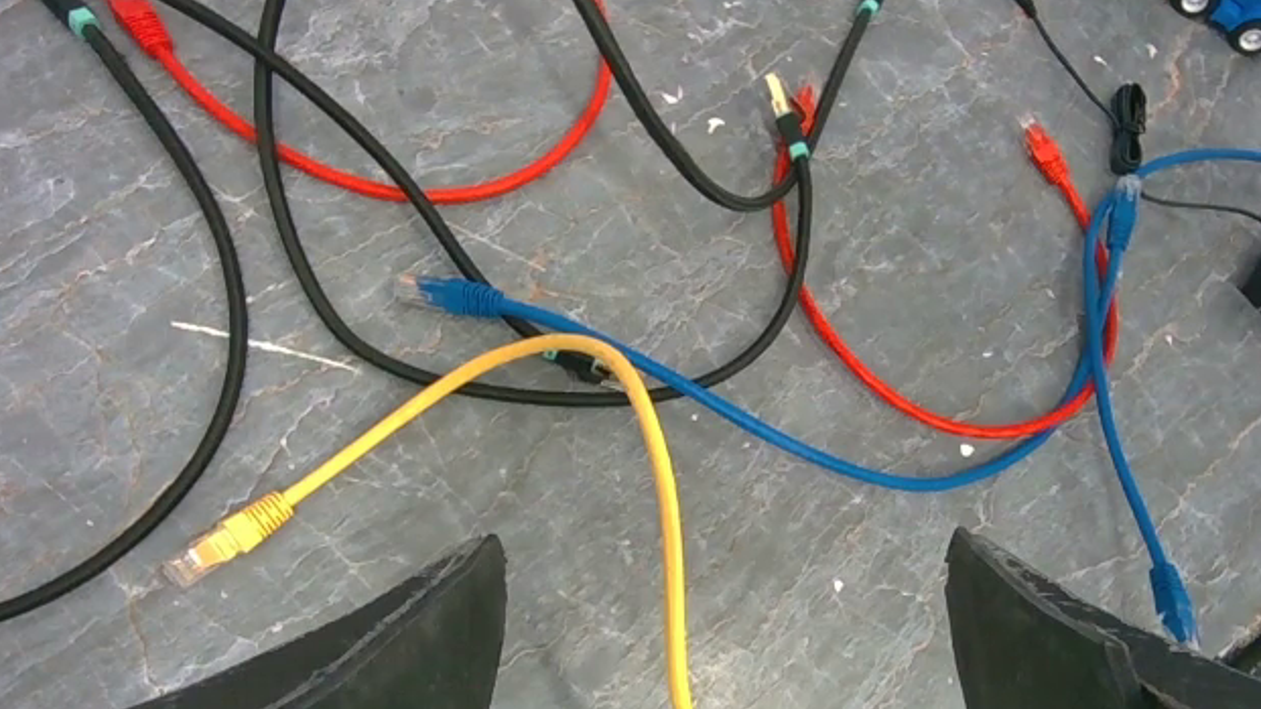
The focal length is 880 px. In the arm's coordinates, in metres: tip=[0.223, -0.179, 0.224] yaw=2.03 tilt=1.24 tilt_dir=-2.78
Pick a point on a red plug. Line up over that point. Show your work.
Red plug: at (135, 13)
Going straight down, the gripper lands at: (573, 672)
Offset right in the image ≈ -0.197 m
Offset up in the image ≈ 0.255 m
Image right, in the arm's axes = (cos(yaw), sin(yaw)) = (cos(2.03), sin(2.03)) = (-0.443, 0.896)
Image up, in the arm's axes = (-sin(yaw), cos(yaw)) = (-0.896, -0.443)
Move = offset right × image right + offset up × image up = -0.197 × (-0.443, 0.896) + 0.255 × (-0.896, -0.443) = (-0.141, -0.289) m
New position = tip + move = (0.223, -0.179) + (-0.141, -0.289) = (0.082, -0.468) m
Length of the move = √((-0.141)² + (-0.289)²) = 0.322 m
Already lined up (within 0.02 m)? 0.322 ≥ 0.02, so no
